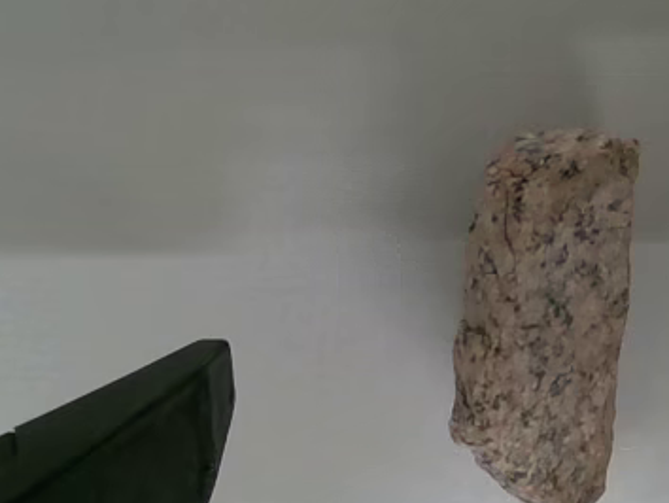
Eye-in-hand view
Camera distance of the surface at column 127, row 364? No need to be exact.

153 mm

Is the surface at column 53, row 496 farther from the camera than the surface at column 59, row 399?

no

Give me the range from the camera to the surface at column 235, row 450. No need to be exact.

154 mm

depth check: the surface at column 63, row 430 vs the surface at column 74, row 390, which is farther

the surface at column 74, row 390

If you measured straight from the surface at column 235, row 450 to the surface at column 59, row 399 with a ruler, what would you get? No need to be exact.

36 mm

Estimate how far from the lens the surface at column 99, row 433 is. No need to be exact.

79 mm

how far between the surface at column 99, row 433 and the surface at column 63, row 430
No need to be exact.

4 mm

